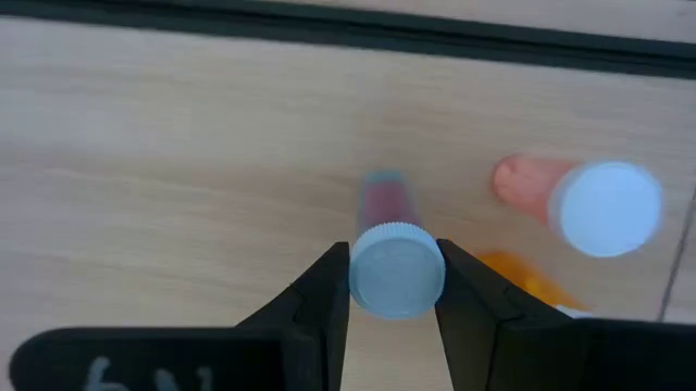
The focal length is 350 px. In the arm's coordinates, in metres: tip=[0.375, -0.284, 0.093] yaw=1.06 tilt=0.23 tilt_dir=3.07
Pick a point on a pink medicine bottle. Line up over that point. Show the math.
Pink medicine bottle: pixel (395, 269)
Going straight down, the gripper lands at: (379, 256)
Offset right in the picture ≈ 0.004 m
Offset up in the picture ≈ 0.003 m
Picture right, in the arm's axes = (cos(yaw), sin(yaw)) = (cos(1.06), sin(1.06)) = (0.489, 0.872)
Picture up, in the arm's axes = (-sin(yaw), cos(yaw)) = (-0.872, 0.489)
Move = offset right * picture right + offset up * picture up = 0.004 * (0.489, 0.872) + 0.003 * (-0.872, 0.489) = (-0.001, 0.005) m
Target = tip + move = (0.375, -0.284) + (-0.001, 0.005) = (0.374, -0.279) m
Length of the move = sqrt((-0.001)^2 + 0.005^2) = 0.005 m
Lined up before the move (within 0.02 m)? 0.005 < 0.02, so yes
